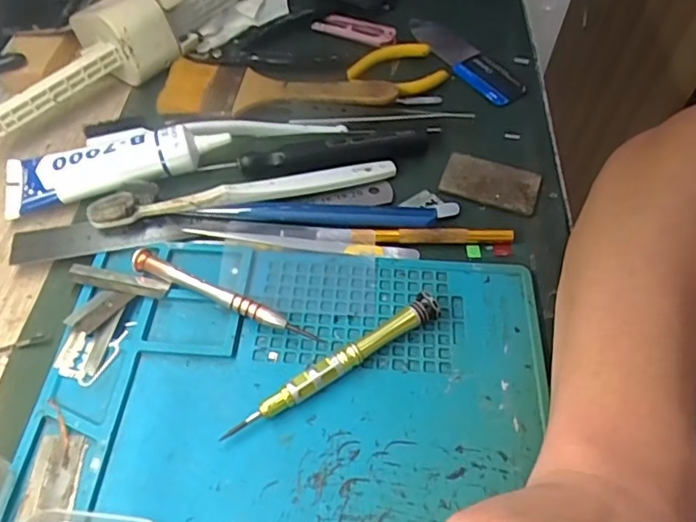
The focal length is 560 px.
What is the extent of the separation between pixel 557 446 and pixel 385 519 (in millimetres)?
81

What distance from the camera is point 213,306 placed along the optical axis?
0.30 meters

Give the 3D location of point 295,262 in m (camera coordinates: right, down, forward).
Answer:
(-0.030, 0.001, 0.325)

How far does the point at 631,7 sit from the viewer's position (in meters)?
0.29

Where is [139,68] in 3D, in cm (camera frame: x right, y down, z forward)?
(-14.8, -13.7, 40.0)

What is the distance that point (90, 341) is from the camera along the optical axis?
0.29m

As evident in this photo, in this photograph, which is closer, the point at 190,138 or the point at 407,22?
the point at 190,138

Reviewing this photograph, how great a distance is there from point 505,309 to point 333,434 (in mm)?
116

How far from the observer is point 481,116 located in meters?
0.39

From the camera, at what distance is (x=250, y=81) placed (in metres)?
0.41

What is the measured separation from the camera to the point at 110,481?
0.26 m

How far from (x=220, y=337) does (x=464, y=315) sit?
0.13 meters

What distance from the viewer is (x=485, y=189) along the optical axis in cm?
36.0

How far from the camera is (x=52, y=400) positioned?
27.1 centimetres

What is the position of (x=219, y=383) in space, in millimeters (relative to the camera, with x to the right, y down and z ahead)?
(-65, 62, 283)

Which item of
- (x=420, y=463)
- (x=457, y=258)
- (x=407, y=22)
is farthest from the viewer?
(x=407, y=22)

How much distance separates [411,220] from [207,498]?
0.18 metres

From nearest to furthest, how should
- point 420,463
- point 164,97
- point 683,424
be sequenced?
point 683,424
point 420,463
point 164,97

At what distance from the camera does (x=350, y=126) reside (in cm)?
38.7

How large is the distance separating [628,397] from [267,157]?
243mm

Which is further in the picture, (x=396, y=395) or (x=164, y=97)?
(x=164, y=97)

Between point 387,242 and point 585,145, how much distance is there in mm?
164

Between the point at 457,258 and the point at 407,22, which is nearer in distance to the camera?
the point at 457,258
